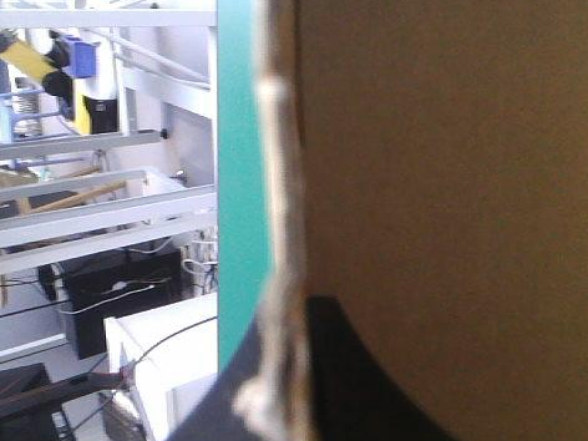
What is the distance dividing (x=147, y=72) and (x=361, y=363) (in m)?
3.015

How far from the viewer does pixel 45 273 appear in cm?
282.4

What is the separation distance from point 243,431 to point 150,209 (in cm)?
257.8

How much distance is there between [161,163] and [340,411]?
10.444 feet

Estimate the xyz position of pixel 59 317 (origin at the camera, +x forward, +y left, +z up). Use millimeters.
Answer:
(2888, 1080, -442)

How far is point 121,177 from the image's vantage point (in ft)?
10.439

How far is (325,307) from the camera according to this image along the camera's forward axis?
11.3 cm

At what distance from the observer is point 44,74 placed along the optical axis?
10.350 feet

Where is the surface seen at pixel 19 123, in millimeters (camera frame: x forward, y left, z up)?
(3624, 1615, 571)

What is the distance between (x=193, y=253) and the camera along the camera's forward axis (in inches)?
120.77

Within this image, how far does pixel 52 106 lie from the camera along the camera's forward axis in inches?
140.44

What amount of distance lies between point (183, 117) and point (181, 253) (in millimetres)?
719

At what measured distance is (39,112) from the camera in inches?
141.22

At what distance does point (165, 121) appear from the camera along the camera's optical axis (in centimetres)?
304.0

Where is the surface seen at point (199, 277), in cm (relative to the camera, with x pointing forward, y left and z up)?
(303.5, 46.0, -27.6)

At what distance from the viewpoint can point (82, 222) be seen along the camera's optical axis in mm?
2384
